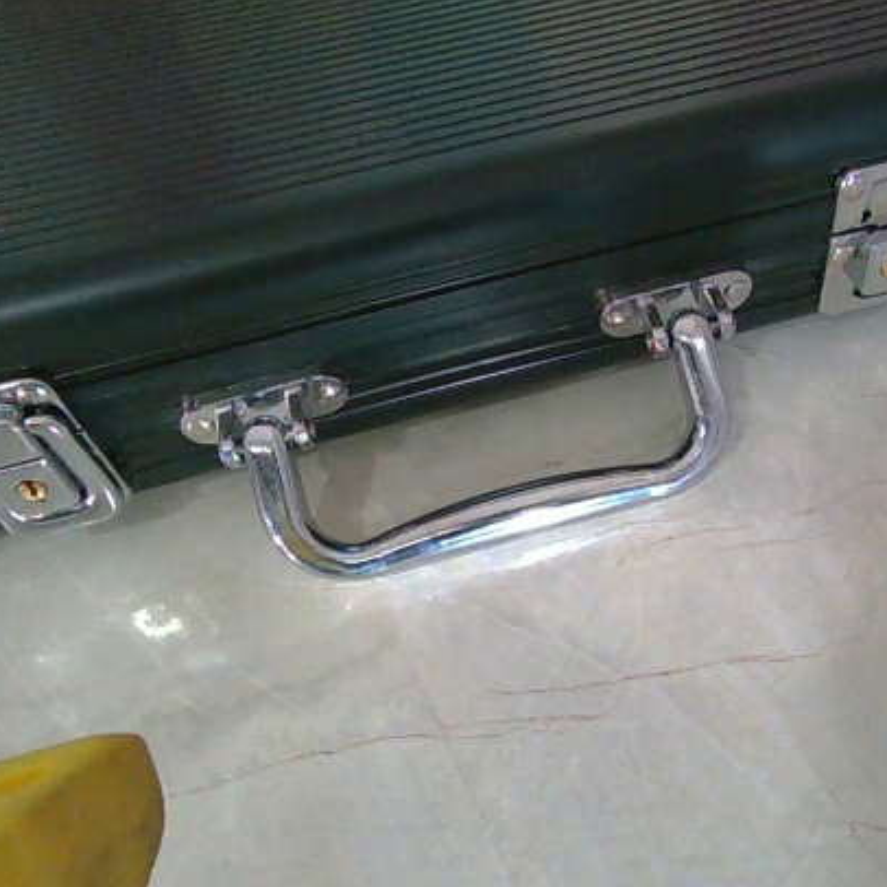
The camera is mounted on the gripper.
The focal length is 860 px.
Q1. Would the gripper fingertips overshoot the chrome handle @ column 494, row 507 given a forward move of 19 centimetres?
Options: Yes | No
A1. Yes

Q2. Straight-line distance from the fingertips of the gripper to the black ribbed case @ column 429, row 147: at most 30 centimetres?
Options: No | Yes
A2. Yes

Q3. In image coordinates, must the black ribbed case @ column 429, row 147 move up or down to reach the chrome handle @ column 494, row 507?
Options: up | down
A3. down

Q4. For avoiding the chrome handle @ column 494, row 507, which lateral direction is correct for the gripper?
Options: left | right
A4. right

